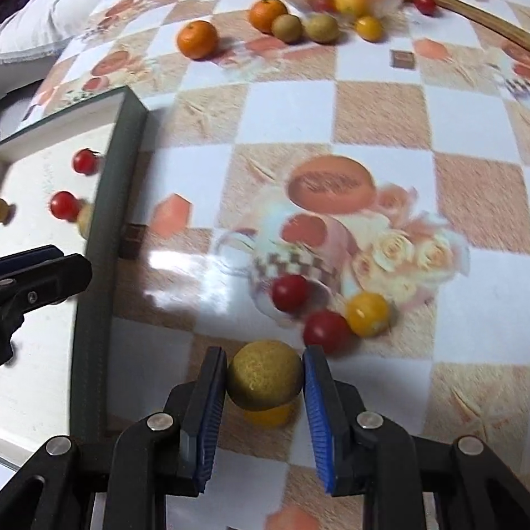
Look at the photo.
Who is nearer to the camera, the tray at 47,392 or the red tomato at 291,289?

I'd say the red tomato.

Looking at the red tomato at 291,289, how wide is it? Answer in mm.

It's about 19 millimetres across.

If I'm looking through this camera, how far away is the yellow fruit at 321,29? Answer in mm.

Somewhere near 221 millimetres.

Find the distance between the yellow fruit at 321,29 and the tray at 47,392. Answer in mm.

About 347 millimetres, straight-line.

